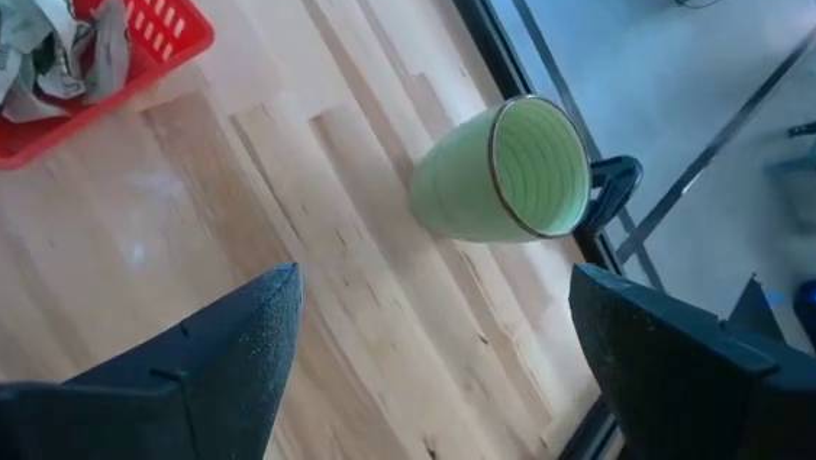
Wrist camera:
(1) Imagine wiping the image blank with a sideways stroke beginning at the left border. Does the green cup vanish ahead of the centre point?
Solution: no
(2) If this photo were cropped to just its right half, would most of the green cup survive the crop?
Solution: yes
